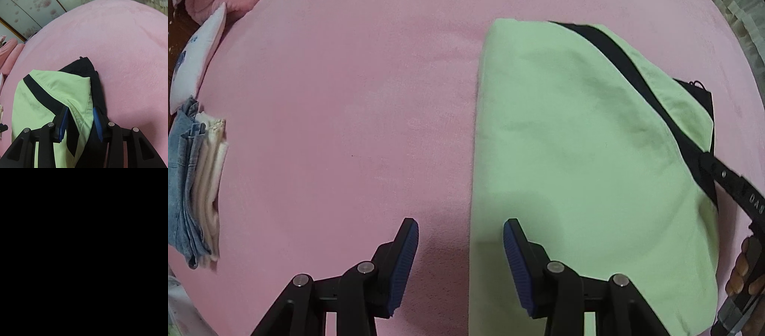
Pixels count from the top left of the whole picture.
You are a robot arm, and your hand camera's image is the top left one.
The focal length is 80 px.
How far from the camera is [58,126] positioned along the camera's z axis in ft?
0.23

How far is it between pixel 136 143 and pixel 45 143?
7.4 cm

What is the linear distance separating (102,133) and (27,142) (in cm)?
6.8

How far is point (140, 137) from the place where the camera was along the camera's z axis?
0.170 feet

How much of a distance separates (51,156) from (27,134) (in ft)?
0.12

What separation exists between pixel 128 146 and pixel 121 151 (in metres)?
0.03

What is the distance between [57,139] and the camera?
60 mm

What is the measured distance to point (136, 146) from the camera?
0.04m

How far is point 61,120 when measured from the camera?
0.08 m

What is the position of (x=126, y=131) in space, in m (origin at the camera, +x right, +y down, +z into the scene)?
(0.044, 0.048, 0.067)

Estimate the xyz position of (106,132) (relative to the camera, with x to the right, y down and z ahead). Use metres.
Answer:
(0.022, 0.046, 0.068)

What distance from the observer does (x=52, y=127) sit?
68 millimetres

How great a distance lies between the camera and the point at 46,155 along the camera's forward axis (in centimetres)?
3.6

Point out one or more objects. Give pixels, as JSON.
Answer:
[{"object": "pink pillow", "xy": [5, 56]}]

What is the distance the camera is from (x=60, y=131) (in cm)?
6.6
